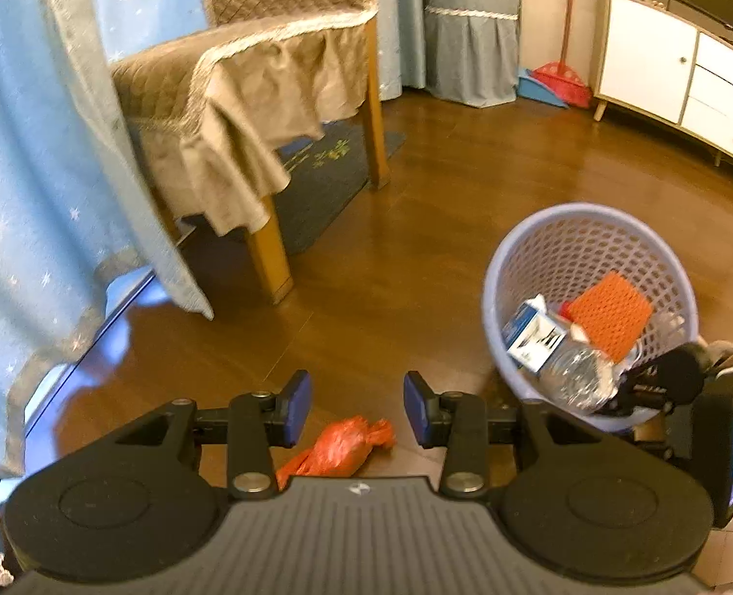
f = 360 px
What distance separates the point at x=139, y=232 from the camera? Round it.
0.44 m

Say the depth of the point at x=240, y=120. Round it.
0.30 m

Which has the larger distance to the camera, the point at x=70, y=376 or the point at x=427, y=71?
the point at x=427, y=71

